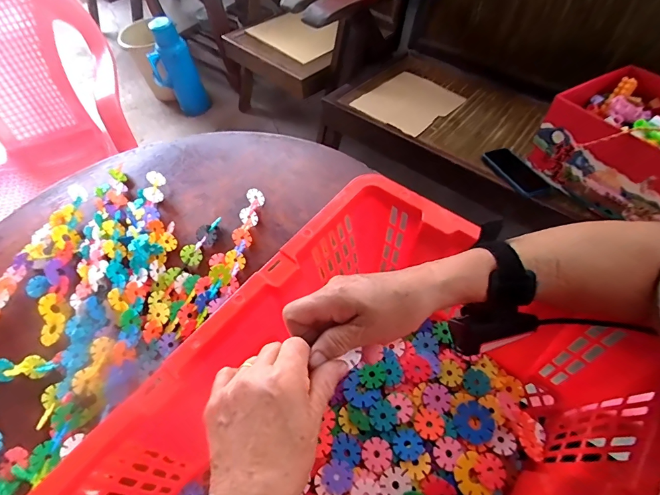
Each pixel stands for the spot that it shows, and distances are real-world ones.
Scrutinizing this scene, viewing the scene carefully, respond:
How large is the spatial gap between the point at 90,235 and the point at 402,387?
0.489 m

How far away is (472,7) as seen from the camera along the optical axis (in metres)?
1.070

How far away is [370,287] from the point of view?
0.946ft

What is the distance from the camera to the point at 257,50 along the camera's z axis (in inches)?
50.35

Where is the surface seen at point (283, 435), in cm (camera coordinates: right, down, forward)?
(-2.8, 11.4, 23.3)

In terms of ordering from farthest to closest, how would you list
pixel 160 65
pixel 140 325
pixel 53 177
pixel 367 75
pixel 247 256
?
pixel 160 65 > pixel 367 75 > pixel 53 177 > pixel 247 256 > pixel 140 325

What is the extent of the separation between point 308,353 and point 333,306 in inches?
1.53

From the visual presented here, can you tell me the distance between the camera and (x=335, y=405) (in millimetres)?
448

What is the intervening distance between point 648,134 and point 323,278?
0.722m

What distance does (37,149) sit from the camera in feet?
3.306

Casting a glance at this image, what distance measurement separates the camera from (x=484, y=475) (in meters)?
0.395

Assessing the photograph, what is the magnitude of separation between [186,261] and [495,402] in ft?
1.474

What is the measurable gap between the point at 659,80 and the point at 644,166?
8.42 inches

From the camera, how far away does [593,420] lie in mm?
366

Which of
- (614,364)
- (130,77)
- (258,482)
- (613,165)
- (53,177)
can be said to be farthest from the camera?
(130,77)

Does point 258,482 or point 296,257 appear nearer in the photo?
point 258,482

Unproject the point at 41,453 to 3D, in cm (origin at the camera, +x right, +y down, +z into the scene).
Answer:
(-31.2, 22.3, 41.6)

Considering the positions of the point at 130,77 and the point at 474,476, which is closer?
the point at 474,476

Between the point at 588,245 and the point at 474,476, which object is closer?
the point at 588,245

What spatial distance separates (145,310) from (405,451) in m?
0.372

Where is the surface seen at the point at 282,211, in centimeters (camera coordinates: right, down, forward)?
(-7.8, -5.9, 63.0)

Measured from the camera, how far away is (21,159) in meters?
0.990

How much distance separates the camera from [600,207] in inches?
31.20
